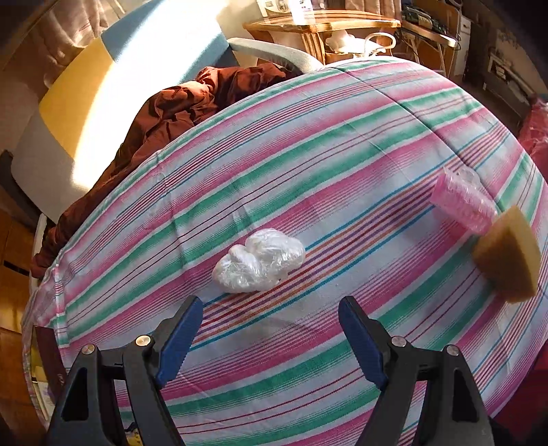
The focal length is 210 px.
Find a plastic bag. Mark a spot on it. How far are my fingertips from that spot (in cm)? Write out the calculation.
Where the fingertips would meet: at (271, 297), depth ≈ 12.9 cm
Plastic bag: at (257, 265), depth ≈ 13.8 cm
Forward = object depth - fingertip depth = 13.8 - 12.9 = 0.9 cm
Right of the fingertips ≈ -0.9 cm
Down from the fingertips ≈ -1.9 cm
Distance = sqrt(forward^2 + right^2 + down^2) = sqrt(0.9^2 + (-0.9)^2 + (-1.9)^2) = 2.3 cm
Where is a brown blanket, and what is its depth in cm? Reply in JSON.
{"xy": [174, 110], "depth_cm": 37.7}
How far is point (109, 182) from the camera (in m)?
0.294
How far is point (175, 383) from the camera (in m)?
0.149
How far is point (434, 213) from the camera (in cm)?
14.7
